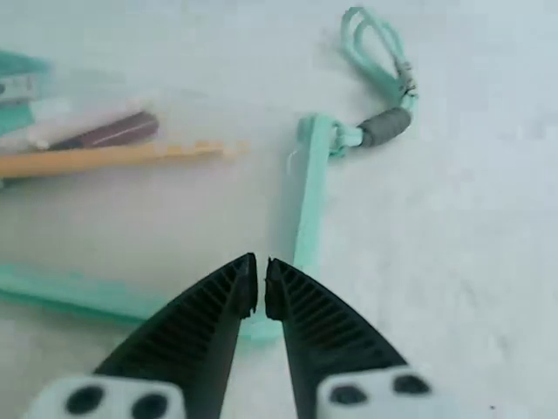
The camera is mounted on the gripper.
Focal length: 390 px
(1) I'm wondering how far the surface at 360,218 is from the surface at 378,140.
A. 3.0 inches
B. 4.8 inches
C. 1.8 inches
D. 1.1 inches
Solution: C
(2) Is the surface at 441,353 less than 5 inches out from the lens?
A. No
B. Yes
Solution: A
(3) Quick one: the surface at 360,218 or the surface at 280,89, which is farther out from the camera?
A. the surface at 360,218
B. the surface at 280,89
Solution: B
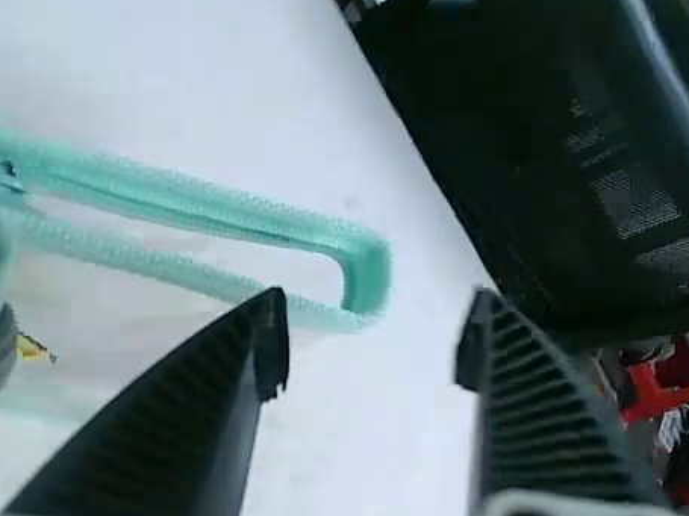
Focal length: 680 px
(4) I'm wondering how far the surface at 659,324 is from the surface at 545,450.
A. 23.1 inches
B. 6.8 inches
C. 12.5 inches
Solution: A
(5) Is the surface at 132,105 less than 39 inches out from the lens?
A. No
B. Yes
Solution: B
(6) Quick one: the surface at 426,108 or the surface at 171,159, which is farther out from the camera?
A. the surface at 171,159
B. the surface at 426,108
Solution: B
